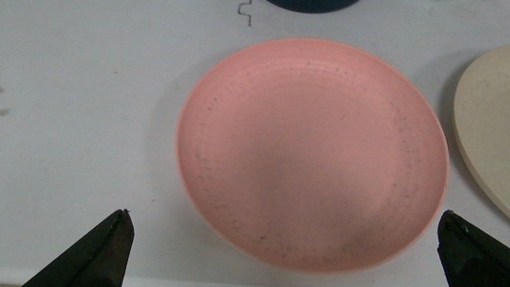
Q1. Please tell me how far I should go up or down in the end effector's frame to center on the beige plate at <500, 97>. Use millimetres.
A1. down: 82

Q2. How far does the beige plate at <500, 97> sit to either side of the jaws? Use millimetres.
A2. right: 243

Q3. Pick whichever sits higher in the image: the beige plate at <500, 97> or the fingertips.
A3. the beige plate at <500, 97>

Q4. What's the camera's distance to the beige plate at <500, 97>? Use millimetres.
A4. 364

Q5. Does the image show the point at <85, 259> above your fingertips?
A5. no

